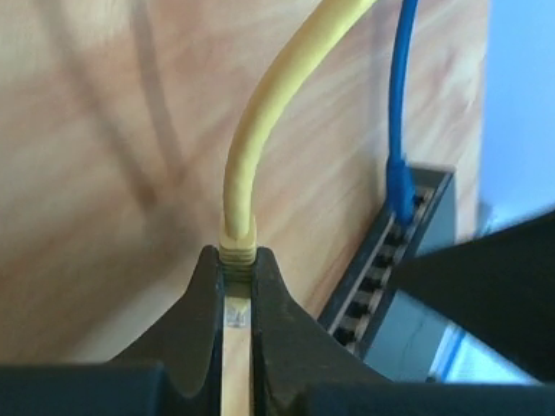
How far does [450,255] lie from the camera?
0.226 m

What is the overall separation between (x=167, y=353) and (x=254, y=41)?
105mm

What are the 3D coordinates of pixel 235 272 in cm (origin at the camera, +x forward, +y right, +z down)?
(13.2, -1.0, 1.5)

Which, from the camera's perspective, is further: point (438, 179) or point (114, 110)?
point (438, 179)

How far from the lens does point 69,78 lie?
0.108 meters

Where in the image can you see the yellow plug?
[237,310]

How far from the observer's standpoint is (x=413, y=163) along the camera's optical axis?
31.1 centimetres

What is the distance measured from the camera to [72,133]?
0.111 metres

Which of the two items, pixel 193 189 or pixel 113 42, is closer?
pixel 113 42

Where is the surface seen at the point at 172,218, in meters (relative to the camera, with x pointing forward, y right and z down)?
(0.143, -0.027, 0.003)

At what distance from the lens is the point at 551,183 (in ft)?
1.750

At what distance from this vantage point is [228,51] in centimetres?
15.1

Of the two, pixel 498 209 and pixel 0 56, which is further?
pixel 498 209

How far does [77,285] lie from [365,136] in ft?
0.521

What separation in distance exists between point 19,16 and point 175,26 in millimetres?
42

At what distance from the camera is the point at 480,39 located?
404mm

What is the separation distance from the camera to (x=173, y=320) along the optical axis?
0.097m

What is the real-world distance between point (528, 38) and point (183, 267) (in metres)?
0.424
